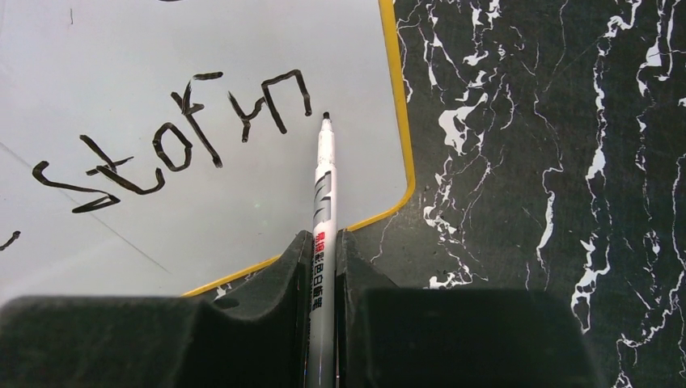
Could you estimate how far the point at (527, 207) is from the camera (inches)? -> 11.4 in
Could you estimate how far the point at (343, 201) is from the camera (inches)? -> 9.0 in
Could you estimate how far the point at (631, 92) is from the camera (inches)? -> 11.8 in
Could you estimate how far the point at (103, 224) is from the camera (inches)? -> 7.2 in
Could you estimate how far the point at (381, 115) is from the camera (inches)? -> 7.3 in
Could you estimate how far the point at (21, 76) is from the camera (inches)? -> 4.9 in
